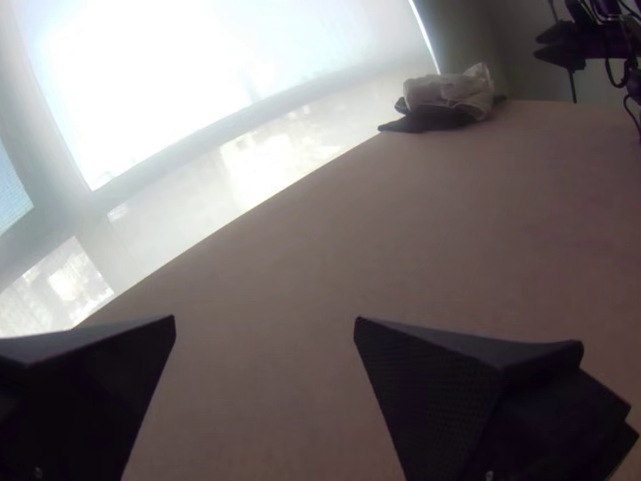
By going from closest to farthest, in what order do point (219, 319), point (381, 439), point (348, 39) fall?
point (381, 439) < point (219, 319) < point (348, 39)

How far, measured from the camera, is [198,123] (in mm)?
606

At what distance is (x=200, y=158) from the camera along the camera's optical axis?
2.067 feet

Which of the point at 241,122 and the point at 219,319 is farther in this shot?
the point at 241,122

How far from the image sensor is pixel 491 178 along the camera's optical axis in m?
0.34

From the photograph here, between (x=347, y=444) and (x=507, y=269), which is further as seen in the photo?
(x=507, y=269)

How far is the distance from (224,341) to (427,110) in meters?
0.64

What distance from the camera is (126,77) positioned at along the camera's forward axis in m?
0.48

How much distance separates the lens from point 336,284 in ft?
0.88

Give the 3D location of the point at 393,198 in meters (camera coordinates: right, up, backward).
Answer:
(0.091, 0.052, -0.373)

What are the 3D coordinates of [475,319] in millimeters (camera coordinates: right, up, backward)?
(111, -53, -191)

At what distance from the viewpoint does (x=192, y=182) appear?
2.073ft

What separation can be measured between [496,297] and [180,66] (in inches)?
27.23

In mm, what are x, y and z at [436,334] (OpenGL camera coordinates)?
(31, -24, -74)

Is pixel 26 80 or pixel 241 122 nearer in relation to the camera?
pixel 26 80

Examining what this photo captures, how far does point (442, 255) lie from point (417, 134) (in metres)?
0.39

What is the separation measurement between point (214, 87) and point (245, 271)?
492 mm

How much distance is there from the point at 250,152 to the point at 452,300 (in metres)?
0.61

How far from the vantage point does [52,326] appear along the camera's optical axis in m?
0.48

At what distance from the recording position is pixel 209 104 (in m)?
0.61

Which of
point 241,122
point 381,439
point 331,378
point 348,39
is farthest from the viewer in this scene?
point 348,39

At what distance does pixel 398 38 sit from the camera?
91.6cm

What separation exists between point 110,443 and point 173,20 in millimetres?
751
